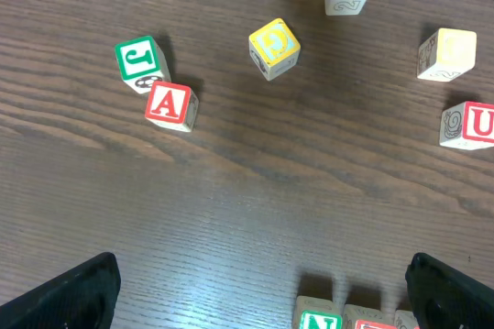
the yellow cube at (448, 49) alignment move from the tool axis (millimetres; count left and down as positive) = -145, -52
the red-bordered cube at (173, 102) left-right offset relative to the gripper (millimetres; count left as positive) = 65
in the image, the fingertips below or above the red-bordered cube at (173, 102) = below
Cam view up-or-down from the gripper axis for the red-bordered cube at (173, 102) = up
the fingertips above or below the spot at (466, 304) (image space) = above
